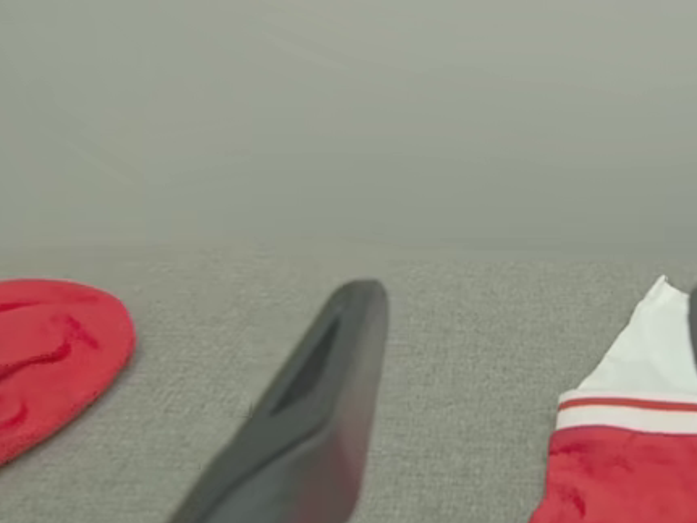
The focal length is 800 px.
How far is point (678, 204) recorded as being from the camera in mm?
685

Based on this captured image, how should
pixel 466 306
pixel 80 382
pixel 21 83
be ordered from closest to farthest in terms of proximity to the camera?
1. pixel 80 382
2. pixel 466 306
3. pixel 21 83

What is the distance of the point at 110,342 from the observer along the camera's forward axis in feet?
1.21

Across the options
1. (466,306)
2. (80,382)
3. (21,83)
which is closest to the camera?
(80,382)

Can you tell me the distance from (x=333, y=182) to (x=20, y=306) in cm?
40.0

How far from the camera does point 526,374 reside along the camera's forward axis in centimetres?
32.5

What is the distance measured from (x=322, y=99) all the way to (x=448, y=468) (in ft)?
1.66

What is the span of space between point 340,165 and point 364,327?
671 mm

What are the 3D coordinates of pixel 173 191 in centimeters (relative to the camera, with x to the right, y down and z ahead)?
(-16.0, -6.7, 82.2)

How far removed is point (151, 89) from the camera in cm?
77.6

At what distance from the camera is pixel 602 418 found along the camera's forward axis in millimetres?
276

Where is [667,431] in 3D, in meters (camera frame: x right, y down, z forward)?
(0.112, 0.062, 0.267)

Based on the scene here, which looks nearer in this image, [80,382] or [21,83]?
[80,382]

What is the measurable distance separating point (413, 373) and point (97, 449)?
119mm

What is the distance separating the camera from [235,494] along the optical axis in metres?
0.08

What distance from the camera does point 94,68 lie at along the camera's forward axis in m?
0.78

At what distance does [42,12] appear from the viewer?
30.22 inches

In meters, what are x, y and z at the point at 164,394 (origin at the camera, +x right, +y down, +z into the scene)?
(-0.071, 0.054, 0.348)

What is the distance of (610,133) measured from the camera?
2.204ft

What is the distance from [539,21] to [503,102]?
0.255 ft

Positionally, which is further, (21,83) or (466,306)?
(21,83)

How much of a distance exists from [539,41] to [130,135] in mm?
392
